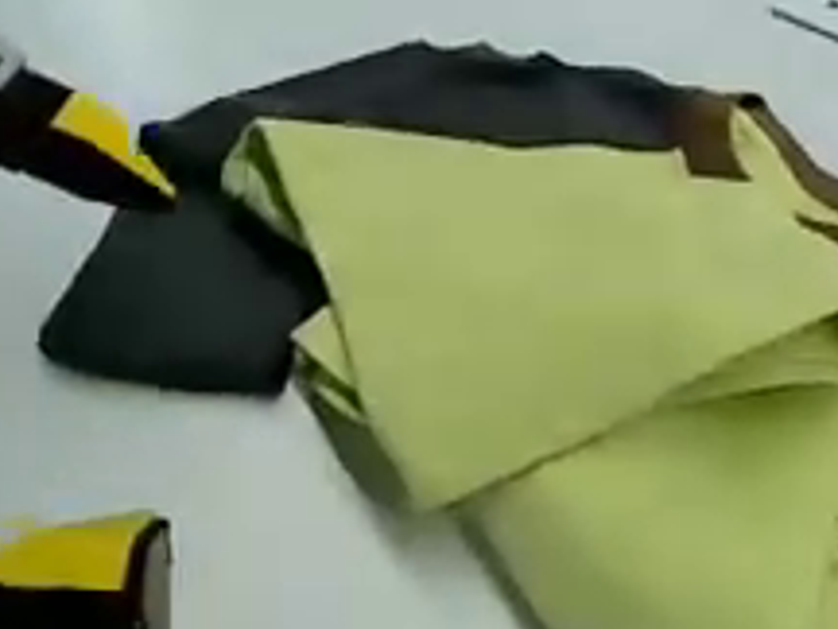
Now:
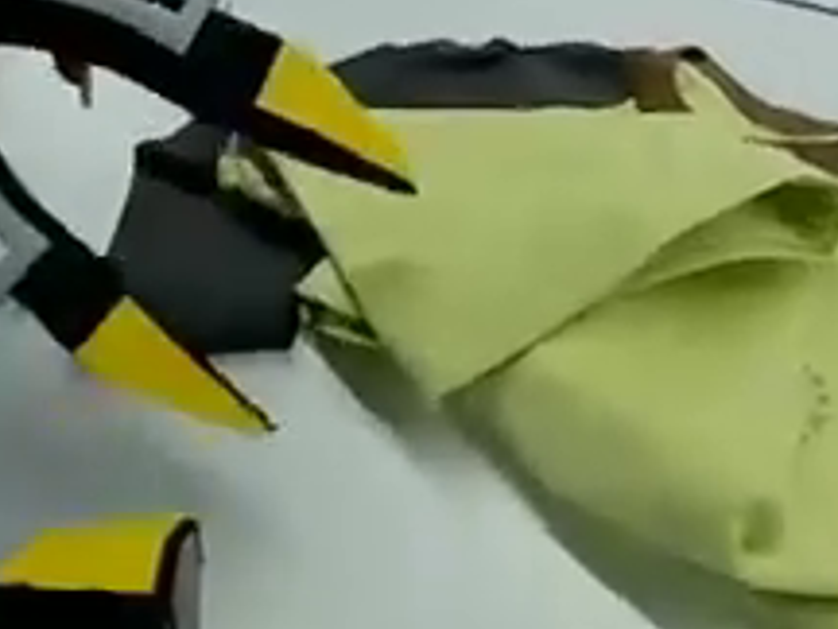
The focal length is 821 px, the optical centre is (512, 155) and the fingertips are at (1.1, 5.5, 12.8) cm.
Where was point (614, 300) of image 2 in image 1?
[641, 420]
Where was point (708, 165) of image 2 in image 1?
[762, 256]
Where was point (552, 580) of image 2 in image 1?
out of view
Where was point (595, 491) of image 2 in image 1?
out of view
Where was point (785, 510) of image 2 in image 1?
out of view
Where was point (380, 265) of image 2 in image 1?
[380, 331]
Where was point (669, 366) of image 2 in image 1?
[692, 501]
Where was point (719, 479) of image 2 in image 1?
out of view
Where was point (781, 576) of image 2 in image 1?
out of view
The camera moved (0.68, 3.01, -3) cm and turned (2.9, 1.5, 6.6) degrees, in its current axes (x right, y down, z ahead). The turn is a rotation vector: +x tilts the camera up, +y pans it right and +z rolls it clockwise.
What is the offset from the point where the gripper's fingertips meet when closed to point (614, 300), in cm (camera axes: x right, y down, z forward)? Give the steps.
In image 1: (641, 420)
Lens distortion: small
With the camera's turn undone = (641, 420) rotated by (-2.9, -1.5, -6.6) degrees = (653, 450)
Disparity in y = 450 − 300 = 150 px
Pixels from centre = 450 − 155 = 295 px
Depth = (focal length × move down − pixels from centre × move ahead) ÷ disparity = (821 × 3.01 − 295 × (-3)) ÷ 150 = (2471.21 − (-885)) ÷ 150 = 3356.21 ÷ 150 = 22.4 cm
Right of the camera = (x − centre x) × depth ÷ focal length = (614 − 512) × 22.4 ÷ 821 = 2.8 cm
Down from the camera = (y − centre y) × depth ÷ focal length = (300 − 155) × 22.4 ÷ 821 = 4.0 cm
From the fingertips = (right, down, depth) − fingertips = (2.8, 4.0, 22.4) − (1.1, 5.5, 12.8) = (1.7, -1.5, 9.6) cm
Would the fingertips close on that exact spot? no
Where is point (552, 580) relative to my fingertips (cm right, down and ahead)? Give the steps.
In image 1: out of view, so can't triangulate
Depth by eye ≈ 17.6 cm
Right of the camera ≈ 1.0 cm
Down from the camera ≈ 10.1 cm
From the fingertips = (right, down, depth) − fingertips = (1.0, 10.1, 17.6) − (1.1, 5.5, 12.8) = (-0.1, 4.6, 4.8) cm
Would the fingertips close on that exact spot? no
